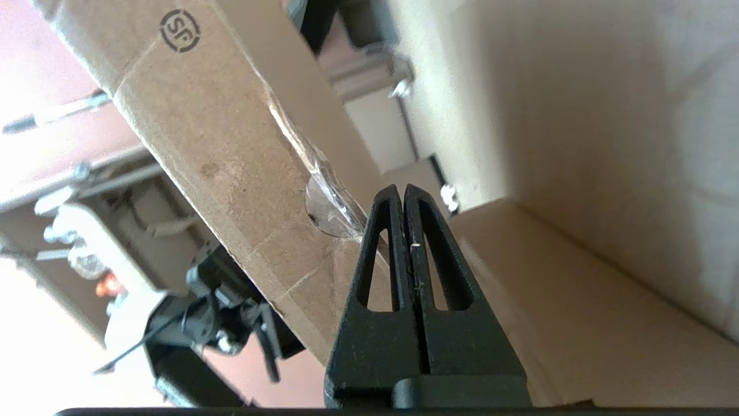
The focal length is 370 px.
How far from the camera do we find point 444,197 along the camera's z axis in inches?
31.99

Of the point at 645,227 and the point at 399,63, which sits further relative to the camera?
the point at 399,63

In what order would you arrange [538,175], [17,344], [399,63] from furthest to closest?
[17,344]
[399,63]
[538,175]

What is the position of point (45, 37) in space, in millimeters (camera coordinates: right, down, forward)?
(-791, -416, 891)

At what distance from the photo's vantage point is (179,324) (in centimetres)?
46.8

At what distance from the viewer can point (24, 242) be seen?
36.51 inches

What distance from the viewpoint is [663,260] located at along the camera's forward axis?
0.242 metres

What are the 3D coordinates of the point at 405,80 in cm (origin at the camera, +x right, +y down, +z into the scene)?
(7.4, -28.0, 80.6)

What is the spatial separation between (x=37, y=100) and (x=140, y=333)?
0.815m

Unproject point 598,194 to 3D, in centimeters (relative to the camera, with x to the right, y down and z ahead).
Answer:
(17.5, -1.1, 28.5)

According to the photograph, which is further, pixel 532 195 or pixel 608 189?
pixel 532 195

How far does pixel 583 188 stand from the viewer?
302 millimetres

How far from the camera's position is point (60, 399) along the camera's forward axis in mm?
1235

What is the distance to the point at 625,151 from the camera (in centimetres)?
24.1

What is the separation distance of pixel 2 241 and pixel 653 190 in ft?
4.235

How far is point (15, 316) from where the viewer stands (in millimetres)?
1122

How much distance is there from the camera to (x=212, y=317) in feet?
1.361

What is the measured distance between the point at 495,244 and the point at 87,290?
114.8cm

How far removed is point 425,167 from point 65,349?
127.5 cm

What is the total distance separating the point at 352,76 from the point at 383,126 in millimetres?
305

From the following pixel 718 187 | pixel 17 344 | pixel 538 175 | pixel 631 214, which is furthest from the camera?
pixel 17 344

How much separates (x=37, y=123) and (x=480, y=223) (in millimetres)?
1054
